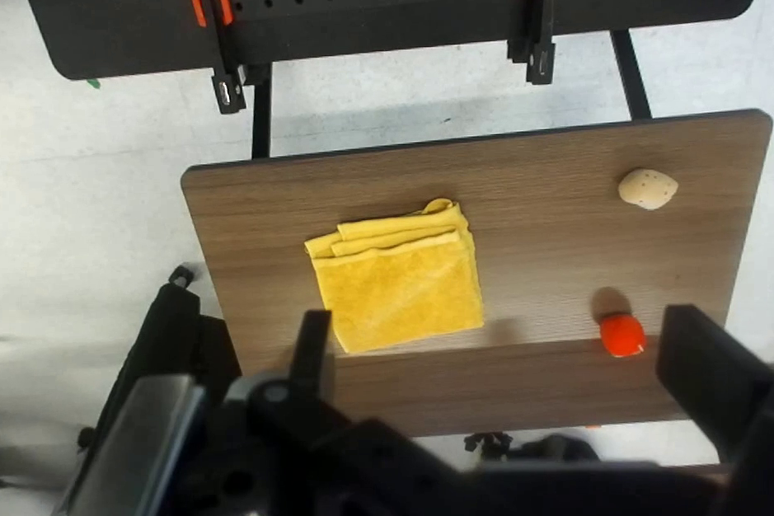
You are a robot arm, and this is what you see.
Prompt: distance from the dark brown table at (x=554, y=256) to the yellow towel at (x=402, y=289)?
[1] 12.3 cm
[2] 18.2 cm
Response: 2

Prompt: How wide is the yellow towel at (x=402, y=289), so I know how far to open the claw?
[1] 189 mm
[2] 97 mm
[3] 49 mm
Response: 1

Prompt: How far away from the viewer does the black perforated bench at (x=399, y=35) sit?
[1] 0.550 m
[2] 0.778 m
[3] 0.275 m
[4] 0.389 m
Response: 1

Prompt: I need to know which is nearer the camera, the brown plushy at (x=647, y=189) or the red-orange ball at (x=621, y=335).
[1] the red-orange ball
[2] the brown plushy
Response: 2

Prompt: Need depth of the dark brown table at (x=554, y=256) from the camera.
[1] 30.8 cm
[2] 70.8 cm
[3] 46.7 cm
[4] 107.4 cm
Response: 2

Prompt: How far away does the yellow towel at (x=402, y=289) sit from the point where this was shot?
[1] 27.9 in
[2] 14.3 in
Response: 1

